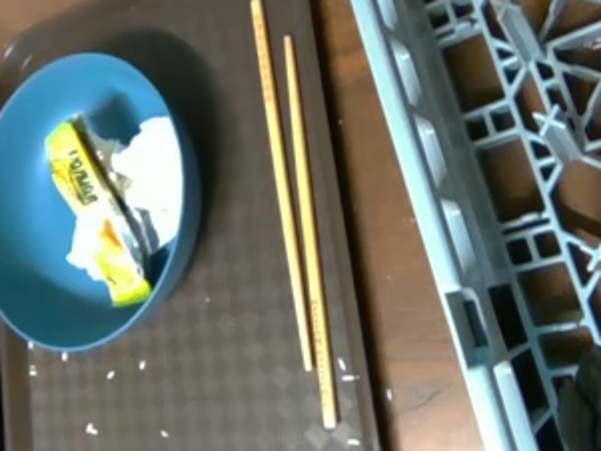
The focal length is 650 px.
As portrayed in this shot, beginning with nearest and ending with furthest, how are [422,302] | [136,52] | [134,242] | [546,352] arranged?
[546,352], [422,302], [134,242], [136,52]

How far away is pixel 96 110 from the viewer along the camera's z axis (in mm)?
464

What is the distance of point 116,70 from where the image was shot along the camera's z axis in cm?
43.0

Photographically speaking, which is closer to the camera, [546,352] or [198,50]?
[546,352]

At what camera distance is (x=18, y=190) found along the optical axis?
48.3 cm

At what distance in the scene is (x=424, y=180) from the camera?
0.880 ft

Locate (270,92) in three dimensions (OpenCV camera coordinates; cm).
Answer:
(-2.0, -8.5, 40.9)

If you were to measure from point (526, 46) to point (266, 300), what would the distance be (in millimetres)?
208

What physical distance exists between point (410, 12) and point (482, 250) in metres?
0.125

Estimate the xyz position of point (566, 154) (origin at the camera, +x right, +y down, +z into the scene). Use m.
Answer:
(0.129, -0.035, 0.324)

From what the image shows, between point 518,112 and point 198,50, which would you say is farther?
point 198,50

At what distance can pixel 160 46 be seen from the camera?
0.459 meters

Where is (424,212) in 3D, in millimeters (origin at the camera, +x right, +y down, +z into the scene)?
(49, -6, 267)

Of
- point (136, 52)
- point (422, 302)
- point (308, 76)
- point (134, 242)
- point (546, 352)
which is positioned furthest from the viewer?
point (136, 52)

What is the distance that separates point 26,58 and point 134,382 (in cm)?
28.1

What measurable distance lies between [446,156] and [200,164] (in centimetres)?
19.2

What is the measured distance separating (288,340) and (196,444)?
0.097 meters

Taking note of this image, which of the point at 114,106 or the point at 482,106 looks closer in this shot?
the point at 482,106

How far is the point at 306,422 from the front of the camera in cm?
39.2

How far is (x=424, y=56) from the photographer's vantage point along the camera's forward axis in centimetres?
32.3

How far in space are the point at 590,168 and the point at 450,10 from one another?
0.357 ft

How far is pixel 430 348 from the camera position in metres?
0.362

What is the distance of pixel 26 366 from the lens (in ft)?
1.644
